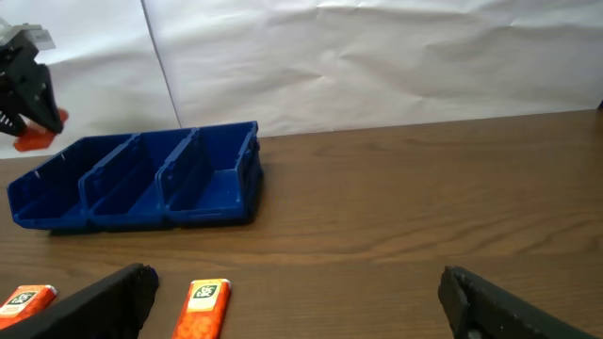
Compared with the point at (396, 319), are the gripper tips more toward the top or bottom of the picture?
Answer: The gripper tips are closer to the top edge than the point at (396, 319).
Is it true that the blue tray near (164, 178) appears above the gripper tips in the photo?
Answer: Yes.
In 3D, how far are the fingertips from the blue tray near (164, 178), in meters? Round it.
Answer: Looks like 0.32 m.
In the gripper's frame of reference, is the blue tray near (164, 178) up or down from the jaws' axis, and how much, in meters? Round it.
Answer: Shift 0.11 m down.
